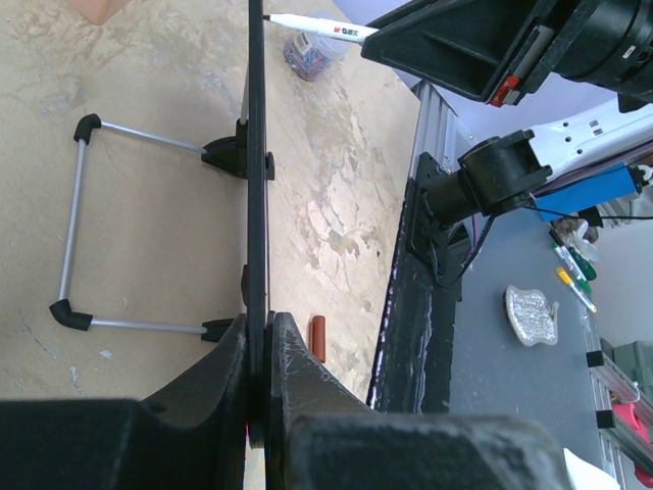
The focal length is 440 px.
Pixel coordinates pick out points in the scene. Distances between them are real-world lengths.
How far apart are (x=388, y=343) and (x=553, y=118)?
573mm

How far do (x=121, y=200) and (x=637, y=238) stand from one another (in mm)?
1728

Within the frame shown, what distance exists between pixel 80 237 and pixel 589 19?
331mm

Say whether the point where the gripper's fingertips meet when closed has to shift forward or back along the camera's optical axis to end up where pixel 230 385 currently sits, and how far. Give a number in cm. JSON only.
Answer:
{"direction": "back", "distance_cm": 6.1}

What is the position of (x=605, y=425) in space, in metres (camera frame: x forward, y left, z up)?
(0.785, -0.478, -0.310)

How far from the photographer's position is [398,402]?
435 mm

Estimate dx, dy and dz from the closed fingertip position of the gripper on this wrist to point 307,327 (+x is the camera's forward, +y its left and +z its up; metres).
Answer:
(0.249, -0.002, -0.048)

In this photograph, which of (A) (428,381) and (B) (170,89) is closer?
(B) (170,89)

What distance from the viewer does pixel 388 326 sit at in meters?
0.472

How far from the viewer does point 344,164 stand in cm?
53.1

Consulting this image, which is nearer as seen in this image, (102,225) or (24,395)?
(24,395)

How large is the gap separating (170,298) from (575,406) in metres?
0.714

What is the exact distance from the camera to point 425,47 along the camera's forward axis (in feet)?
0.884

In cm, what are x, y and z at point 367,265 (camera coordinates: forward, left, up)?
(49.1, -4.4, -2.3)

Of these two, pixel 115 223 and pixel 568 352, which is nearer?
pixel 115 223

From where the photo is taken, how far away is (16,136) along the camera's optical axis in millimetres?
275

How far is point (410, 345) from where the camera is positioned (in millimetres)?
485

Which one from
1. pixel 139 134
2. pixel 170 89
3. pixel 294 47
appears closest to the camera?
pixel 139 134

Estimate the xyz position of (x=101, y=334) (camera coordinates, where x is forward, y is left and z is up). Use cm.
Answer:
(27.0, 14.5, -5.8)

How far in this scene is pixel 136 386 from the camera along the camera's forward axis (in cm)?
27.4

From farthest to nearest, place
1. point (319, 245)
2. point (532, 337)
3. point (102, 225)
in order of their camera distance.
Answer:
1. point (532, 337)
2. point (319, 245)
3. point (102, 225)

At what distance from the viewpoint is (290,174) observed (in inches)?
17.94

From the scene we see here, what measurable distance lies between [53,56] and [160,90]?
0.086m

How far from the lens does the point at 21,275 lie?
24.9cm

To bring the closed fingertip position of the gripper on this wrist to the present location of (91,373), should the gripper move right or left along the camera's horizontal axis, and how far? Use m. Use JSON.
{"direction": "left", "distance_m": 0.125}

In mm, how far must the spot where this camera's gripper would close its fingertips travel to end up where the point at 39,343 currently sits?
181

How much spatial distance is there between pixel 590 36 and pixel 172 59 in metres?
0.328
